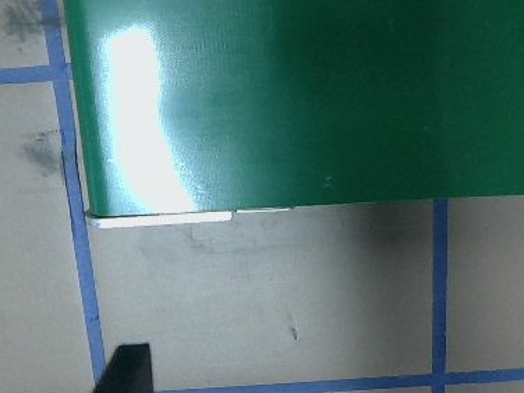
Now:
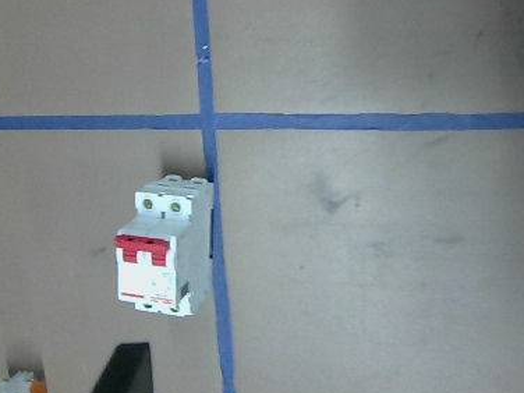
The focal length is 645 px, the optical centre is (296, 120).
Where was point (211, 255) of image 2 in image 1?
out of view
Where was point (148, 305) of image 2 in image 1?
out of view
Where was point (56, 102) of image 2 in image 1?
out of view
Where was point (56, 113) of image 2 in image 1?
out of view
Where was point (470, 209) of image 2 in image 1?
out of view
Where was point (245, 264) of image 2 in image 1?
out of view
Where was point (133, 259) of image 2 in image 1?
out of view
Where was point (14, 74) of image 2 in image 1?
out of view
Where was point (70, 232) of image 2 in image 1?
out of view
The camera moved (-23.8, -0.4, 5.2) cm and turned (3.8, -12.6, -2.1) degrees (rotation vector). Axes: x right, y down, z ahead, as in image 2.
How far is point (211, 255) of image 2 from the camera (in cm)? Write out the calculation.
Same point in image 1: out of view, so can't triangulate
Depth by eye ≈ 43.5 cm
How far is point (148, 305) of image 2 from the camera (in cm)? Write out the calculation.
Same point in image 1: out of view, so can't triangulate
Depth by eye ≈ 38.2 cm
